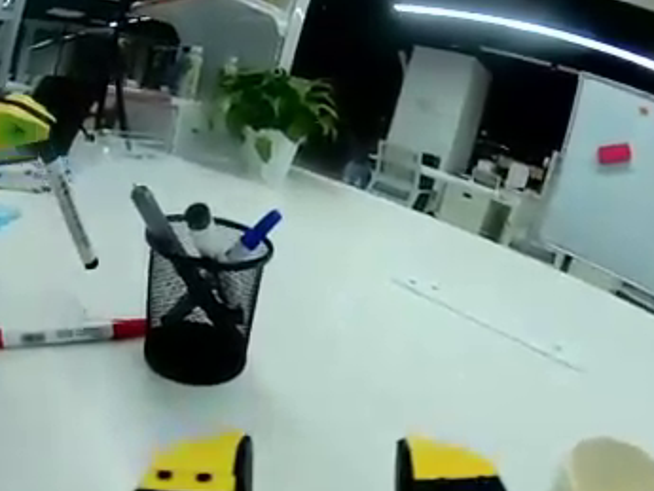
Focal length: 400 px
Could you check which is nearer to the camera, the surface at column 372, row 399 or the surface at column 110, row 402?
The surface at column 110, row 402.
What's the camera depth reading for the surface at column 122, row 387?
23.0 cm.
For this image, is the camera closer to the surface at column 317, row 425 or not, when compared with the surface at column 116, row 486? Answer yes or no.
No.
